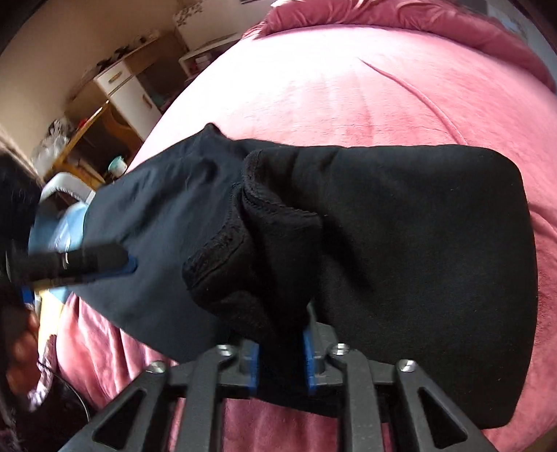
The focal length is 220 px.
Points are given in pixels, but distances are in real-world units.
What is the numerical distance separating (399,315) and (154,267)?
0.693ft

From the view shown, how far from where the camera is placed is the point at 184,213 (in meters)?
0.20

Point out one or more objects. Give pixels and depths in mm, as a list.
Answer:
- pink bed cover [388,95]: 242 mm

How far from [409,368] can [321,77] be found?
0.39m

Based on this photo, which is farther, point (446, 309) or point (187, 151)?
point (187, 151)

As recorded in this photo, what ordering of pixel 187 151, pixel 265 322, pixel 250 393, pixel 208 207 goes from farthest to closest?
pixel 187 151 > pixel 208 207 > pixel 265 322 > pixel 250 393

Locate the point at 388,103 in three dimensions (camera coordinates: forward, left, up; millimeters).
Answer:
(232, -140, 162)

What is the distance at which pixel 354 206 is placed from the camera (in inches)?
5.00

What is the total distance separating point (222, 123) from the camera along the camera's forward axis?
0.999ft

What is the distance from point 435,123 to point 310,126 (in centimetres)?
15.3

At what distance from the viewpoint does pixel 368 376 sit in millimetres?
59

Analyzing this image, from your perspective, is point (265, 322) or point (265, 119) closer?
point (265, 322)

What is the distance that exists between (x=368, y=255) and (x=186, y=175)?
0.20 meters

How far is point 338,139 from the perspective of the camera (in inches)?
8.50

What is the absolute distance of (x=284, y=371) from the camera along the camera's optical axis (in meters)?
0.10

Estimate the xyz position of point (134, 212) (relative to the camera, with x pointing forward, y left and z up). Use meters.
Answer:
(0.233, 0.175, 0.021)

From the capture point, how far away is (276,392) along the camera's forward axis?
0.11 meters

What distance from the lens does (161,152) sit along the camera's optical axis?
27.0cm
